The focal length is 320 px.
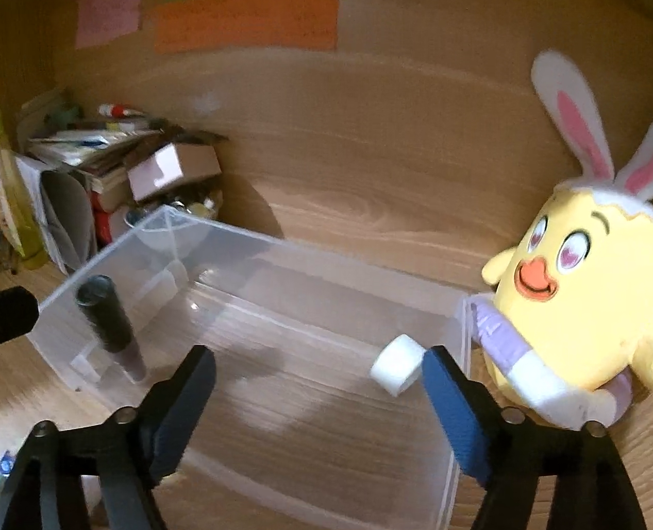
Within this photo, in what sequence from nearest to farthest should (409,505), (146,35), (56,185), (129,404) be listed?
(409,505)
(129,404)
(56,185)
(146,35)

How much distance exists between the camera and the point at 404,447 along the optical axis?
186mm

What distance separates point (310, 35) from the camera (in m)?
0.228

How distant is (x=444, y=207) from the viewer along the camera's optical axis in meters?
0.286

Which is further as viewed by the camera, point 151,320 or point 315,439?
point 151,320

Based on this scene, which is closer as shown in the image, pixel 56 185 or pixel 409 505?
pixel 409 505

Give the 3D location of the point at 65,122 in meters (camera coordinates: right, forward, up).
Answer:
(-0.376, 0.309, 0.210)

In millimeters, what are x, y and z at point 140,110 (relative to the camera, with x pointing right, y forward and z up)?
(-228, 313, 194)

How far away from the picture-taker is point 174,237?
263 millimetres

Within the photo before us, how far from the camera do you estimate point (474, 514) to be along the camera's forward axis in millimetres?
144

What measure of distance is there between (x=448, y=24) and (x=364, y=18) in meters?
0.070

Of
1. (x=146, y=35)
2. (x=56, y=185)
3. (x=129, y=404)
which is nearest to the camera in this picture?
(x=129, y=404)

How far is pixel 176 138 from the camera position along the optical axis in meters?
0.266

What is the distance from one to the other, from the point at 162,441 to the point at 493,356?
0.605ft

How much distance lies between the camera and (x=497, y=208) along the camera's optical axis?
267 millimetres

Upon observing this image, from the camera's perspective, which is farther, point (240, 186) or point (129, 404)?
point (240, 186)

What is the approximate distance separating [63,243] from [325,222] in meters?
0.289

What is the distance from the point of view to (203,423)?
18.7 centimetres

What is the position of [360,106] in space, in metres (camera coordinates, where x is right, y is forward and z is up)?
(0.030, 0.256, 0.140)

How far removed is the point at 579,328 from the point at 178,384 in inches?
8.07

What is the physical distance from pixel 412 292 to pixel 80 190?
0.331 m

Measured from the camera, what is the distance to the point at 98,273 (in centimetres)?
19.0

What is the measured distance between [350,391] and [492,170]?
223mm
